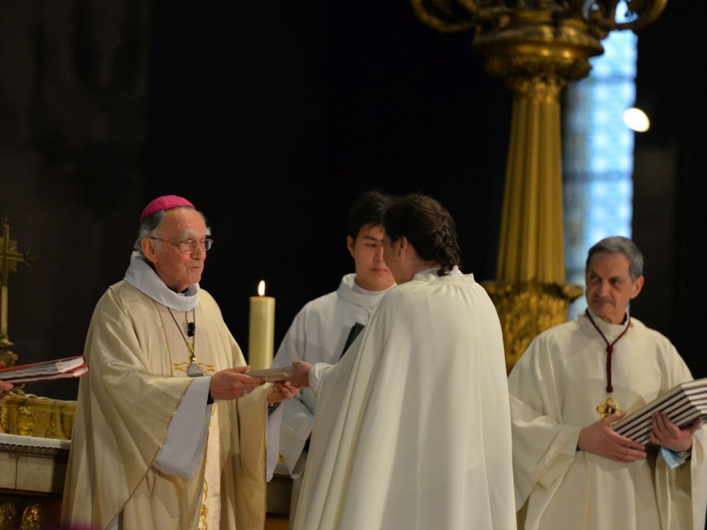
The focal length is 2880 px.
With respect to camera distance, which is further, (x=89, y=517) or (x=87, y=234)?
(x=87, y=234)

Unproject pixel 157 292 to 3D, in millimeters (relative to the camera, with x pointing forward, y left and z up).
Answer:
(11850, 807, -114)

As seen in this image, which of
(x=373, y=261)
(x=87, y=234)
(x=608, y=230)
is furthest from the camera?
(x=608, y=230)

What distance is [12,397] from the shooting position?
12600 mm

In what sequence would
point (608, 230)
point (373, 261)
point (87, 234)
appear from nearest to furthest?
point (373, 261) < point (87, 234) < point (608, 230)

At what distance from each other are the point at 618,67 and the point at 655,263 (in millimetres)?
1823

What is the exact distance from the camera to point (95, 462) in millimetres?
11233

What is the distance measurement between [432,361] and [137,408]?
4.65ft

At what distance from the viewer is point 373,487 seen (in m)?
10.2

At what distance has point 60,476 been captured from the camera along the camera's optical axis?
11803mm

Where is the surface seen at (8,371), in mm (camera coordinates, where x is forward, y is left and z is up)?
(10514, 1259, -389)

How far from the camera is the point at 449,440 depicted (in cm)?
1026

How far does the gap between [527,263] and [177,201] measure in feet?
15.2

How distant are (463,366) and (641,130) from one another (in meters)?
8.44

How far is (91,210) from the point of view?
16154mm

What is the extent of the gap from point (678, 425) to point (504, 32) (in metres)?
4.53

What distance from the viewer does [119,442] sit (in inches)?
444

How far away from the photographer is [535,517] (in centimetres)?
1321

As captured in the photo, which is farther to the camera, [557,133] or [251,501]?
[557,133]

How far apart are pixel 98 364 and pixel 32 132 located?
4316 millimetres

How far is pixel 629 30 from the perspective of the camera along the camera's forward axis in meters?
18.8

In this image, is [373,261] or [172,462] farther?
[373,261]

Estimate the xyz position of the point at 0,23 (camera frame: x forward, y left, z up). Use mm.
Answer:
(15138, 1851, 1269)
